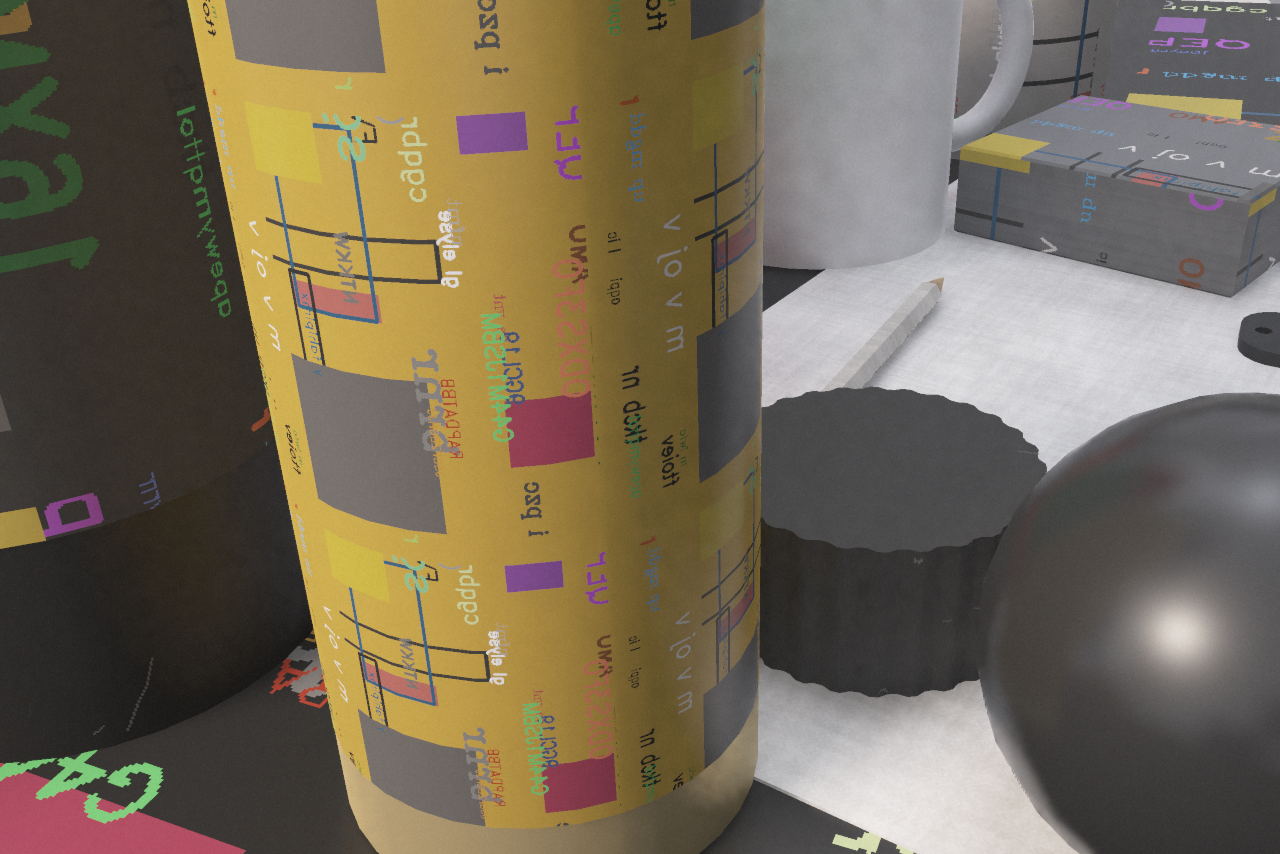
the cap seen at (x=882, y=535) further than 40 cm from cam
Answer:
No.
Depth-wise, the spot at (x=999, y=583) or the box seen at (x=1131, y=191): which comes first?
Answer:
The spot at (x=999, y=583).
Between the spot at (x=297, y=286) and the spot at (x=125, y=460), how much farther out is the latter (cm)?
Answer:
5.1 cm.
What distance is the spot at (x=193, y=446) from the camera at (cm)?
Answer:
19.4 cm.
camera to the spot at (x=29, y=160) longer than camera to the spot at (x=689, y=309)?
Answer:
Yes.
